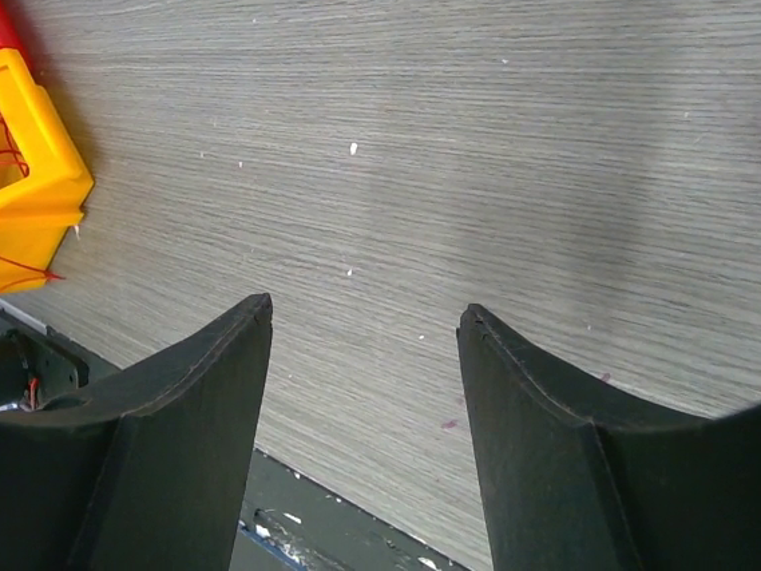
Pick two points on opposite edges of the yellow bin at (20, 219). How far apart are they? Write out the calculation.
Physical size ≈ 18.5 cm
Opposite edges: (18, 51), (18, 289)
Size in pixels = 289 - 51 = 238 px
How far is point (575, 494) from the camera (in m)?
0.07
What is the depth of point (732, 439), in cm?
4.2
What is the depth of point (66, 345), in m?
0.45
